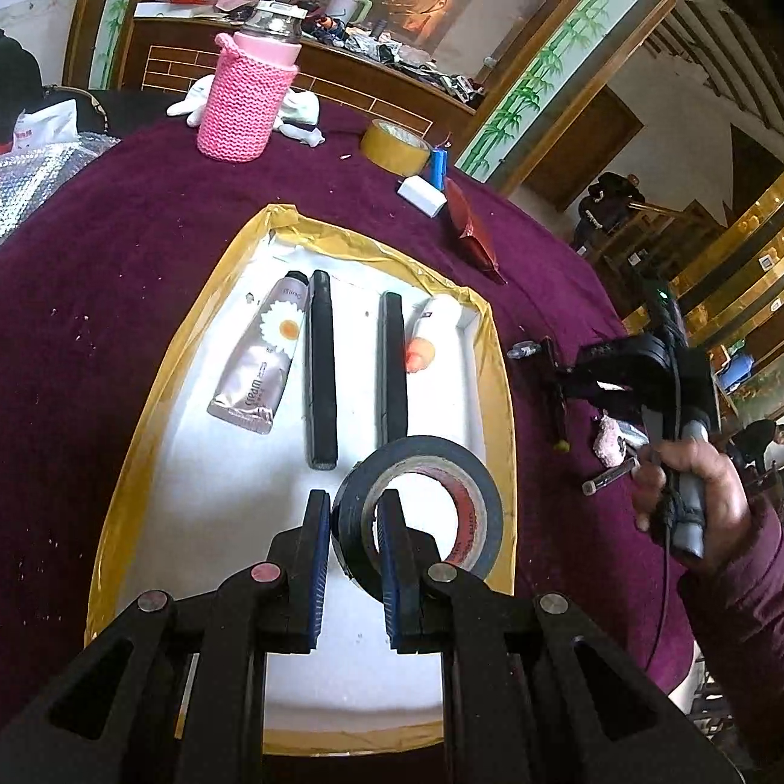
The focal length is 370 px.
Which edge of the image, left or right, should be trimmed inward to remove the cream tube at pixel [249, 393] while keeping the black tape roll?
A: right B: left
B
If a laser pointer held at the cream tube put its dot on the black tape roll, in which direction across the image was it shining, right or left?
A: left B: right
B
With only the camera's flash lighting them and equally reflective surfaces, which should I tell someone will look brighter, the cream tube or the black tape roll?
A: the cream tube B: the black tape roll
B
